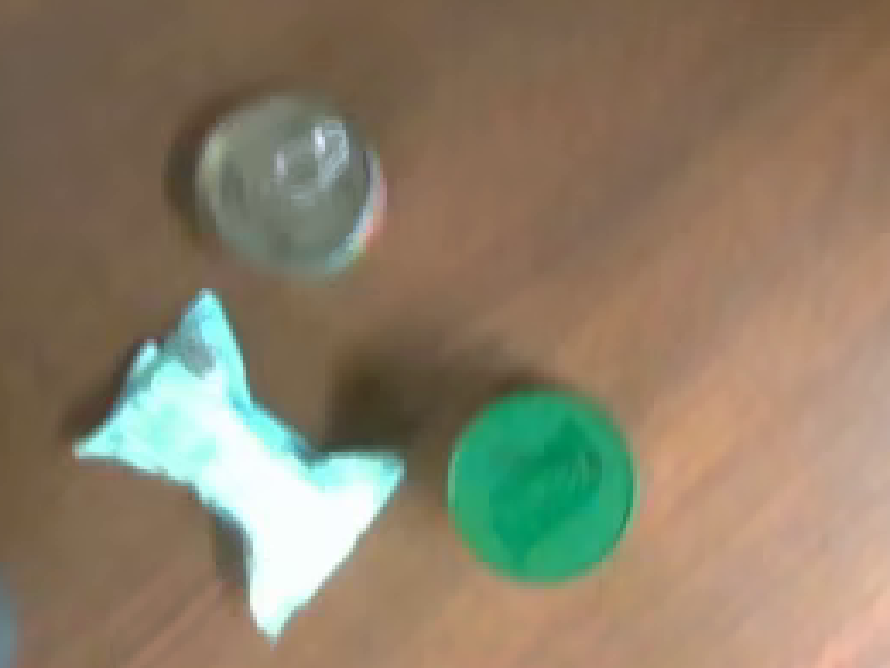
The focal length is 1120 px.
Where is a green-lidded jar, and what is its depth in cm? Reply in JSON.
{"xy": [539, 481], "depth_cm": 39.0}
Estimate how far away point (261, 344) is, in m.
0.491
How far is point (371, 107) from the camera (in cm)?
50.5
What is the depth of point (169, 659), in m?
0.472
